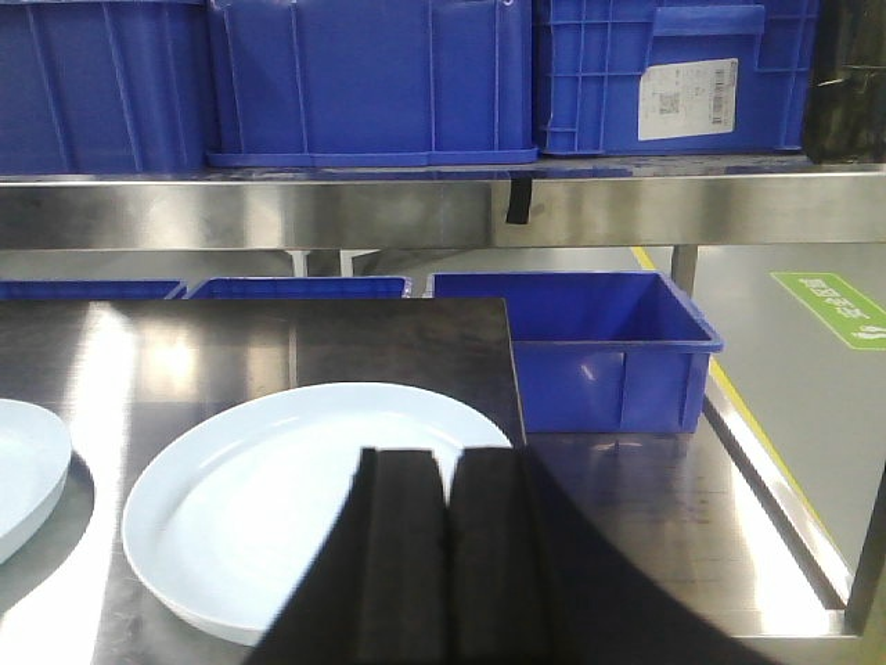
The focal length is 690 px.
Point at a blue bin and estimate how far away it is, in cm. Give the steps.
Position in the image: (327, 82)
Edge pixels: (216, 83), (530, 83)
Apparent size = 530 - 216 = 314 px
True size ≈ 33.0 cm
Distance from the camera = focal length × true size / apparent size = 690 × 33.0 / 314 = 72.5 cm
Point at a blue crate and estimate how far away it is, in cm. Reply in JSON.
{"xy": [613, 347], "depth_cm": 114.4}
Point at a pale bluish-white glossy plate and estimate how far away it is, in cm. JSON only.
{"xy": [229, 516], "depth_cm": 34.2}
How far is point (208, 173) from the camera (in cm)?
65.9
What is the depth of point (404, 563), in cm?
8.8
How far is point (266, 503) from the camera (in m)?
0.35
